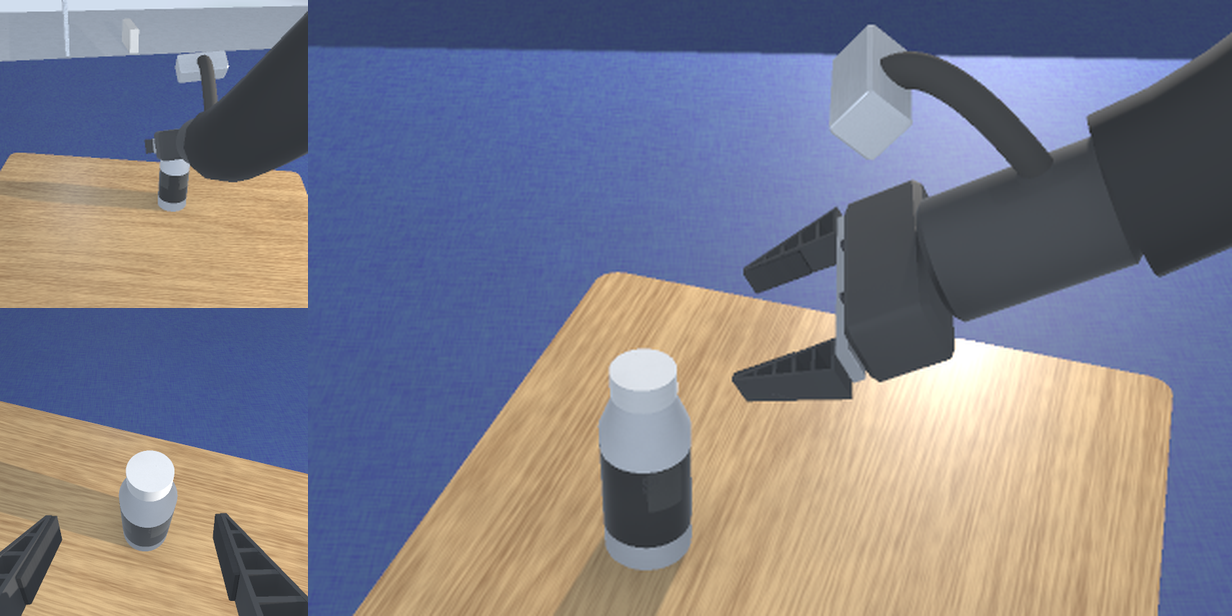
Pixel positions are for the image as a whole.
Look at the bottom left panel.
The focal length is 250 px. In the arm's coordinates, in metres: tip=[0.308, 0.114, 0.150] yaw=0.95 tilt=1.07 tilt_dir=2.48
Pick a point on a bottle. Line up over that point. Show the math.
Bottle: pixel (147, 499)
Where the gripper would land, going straight down: (137, 581)
Gap right in the image: about 0.004 m
Gap up in the image: about 0.030 m
Image right, in the arm's axes = (cos(yaw), sin(yaw)) = (cos(0.95), sin(0.95)) = (0.582, 0.813)
Image up, in the arm's axes = (-sin(yaw), cos(yaw)) = (-0.813, 0.582)
Move = gap right * image right + gap up * image up = 0.004 * (0.582, 0.813) + 0.030 * (-0.813, 0.582) = (-0.022, 0.021) m
New position = tip + move = (0.308, 0.114) + (-0.022, 0.021) = (0.286, 0.135) m
Length of the move = sqrt((-0.022)^2 + 0.021^2) = 0.030 m
Already lined up (within 0.02 m)? 0.030 >= 0.02, so no
